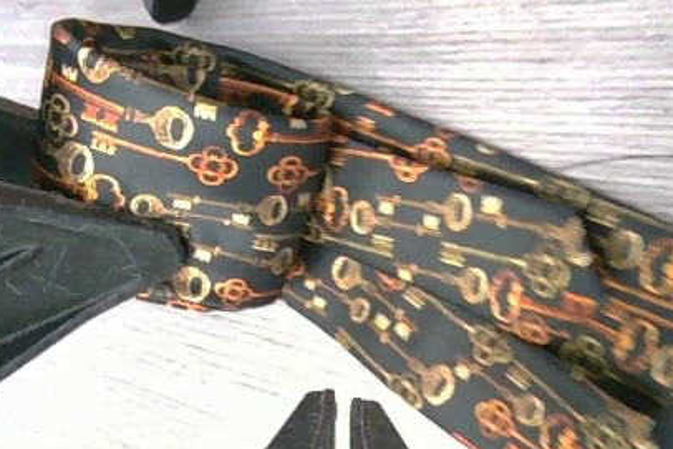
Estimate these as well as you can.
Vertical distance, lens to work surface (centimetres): 18
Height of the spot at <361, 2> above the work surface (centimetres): 0
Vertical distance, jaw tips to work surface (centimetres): 6
